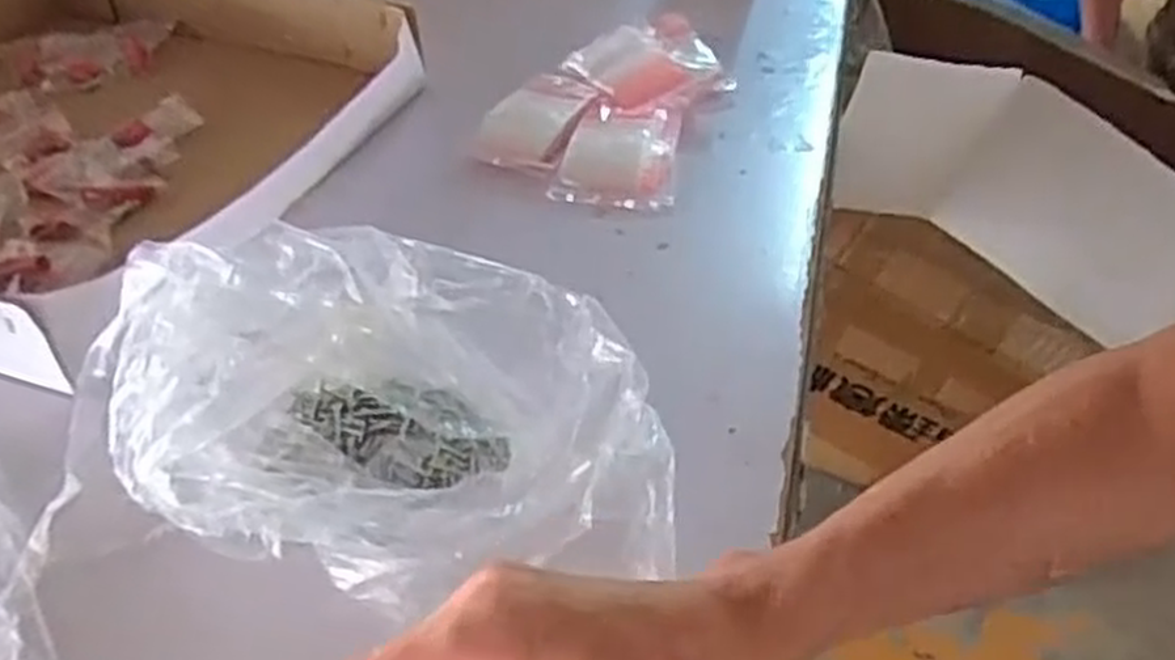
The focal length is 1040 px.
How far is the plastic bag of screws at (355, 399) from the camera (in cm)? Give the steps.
Endpoints: (106, 442), (671, 445)
Physical size ~ 24.3 cm
Size in the image = sqrt((671 - 106)**2 + (445 - 442)**2) = 565 px
Depth = focal length * physical size / size in the image = 1040 * 24.3 / 565 = 44.7 cm
